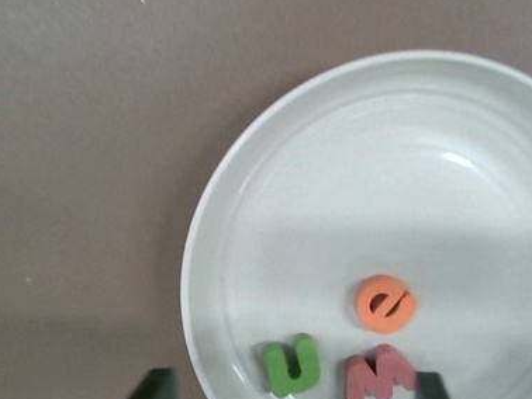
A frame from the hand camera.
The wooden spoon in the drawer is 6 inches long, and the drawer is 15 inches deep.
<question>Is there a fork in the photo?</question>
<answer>No, there is no fork in the photo.</answer>
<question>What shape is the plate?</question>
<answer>The plate is round.</answer>
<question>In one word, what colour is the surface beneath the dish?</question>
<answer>Brown</answer>
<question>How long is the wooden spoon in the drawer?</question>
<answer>The wooden spoon is 6 inches long.</answer>
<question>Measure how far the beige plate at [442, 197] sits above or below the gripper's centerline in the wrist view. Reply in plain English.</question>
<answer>The tool-frame vertical offset from the gripper line to the beige plate at [442, 197] comes out to 5.0 centimetres up.</answer>
